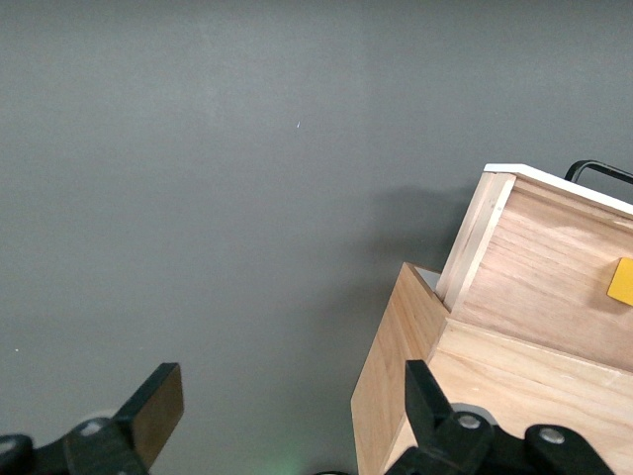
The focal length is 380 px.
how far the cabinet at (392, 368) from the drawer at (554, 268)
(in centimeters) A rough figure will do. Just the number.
23

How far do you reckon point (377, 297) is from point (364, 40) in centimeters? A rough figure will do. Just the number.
37

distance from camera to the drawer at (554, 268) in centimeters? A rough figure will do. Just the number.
47

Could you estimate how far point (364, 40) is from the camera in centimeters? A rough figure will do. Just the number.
51

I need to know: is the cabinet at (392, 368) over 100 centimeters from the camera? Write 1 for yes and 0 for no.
0

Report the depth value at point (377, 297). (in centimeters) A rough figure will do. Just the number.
60

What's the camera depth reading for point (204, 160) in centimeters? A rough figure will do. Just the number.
55

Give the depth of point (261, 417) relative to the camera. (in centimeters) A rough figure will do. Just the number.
65

